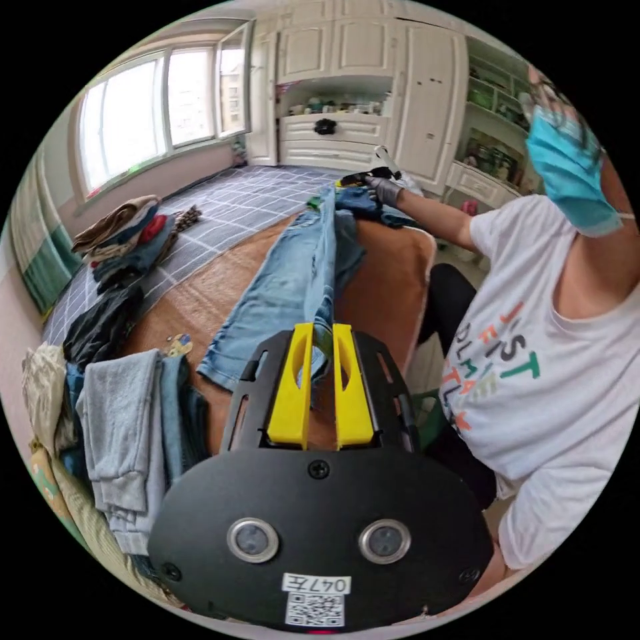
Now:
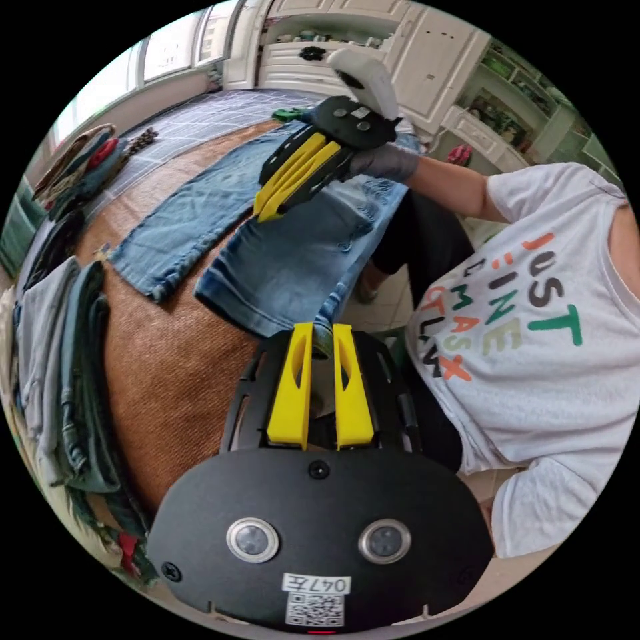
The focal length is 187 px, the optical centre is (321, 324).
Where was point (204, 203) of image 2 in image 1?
[279, 314]
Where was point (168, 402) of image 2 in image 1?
hidden
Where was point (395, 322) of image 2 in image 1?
[429, 382]
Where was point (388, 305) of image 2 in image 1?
[422, 369]
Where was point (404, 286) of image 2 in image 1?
[431, 347]
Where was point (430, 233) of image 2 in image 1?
[451, 312]
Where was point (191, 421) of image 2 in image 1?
hidden
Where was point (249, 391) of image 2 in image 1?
on the gripper
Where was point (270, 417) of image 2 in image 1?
on the gripper
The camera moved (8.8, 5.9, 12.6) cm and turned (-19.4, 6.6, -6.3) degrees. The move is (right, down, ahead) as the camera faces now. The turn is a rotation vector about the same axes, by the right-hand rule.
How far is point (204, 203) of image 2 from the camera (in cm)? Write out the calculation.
Match in image 1: (279, 314)
Lens distortion: too large to triangulate
Estimated depth ≈ 27.5 cm
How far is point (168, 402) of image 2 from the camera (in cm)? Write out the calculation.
Match in image 1: hidden, so can't triangulate
Estimated depth ≈ 17.3 cm
